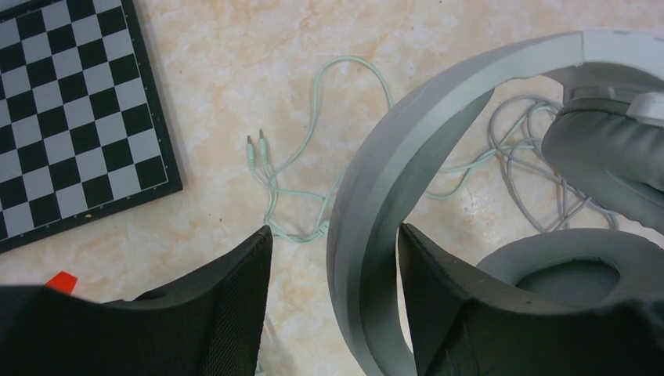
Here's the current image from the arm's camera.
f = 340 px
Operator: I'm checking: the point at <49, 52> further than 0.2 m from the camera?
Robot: yes
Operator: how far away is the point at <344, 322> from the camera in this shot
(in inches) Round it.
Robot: 5 in
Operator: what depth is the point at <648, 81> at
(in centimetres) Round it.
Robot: 11 cm
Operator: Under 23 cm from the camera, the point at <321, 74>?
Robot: no
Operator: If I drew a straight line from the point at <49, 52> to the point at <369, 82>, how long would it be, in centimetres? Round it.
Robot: 42 cm
